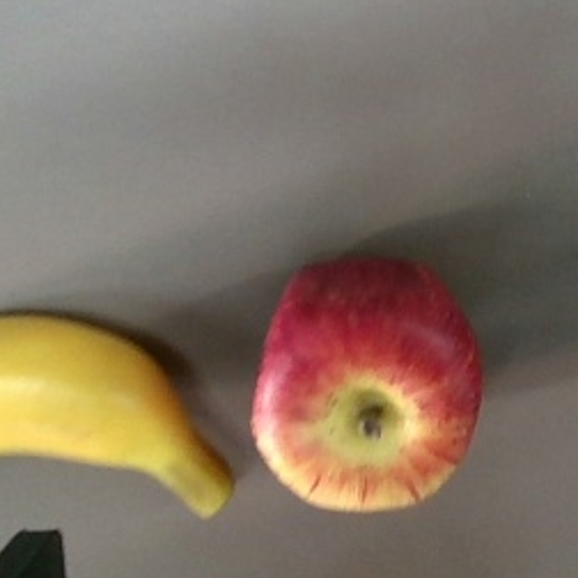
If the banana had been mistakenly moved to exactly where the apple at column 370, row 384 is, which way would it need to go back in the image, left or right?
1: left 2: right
1: left
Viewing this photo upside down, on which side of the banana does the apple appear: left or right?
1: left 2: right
1: left
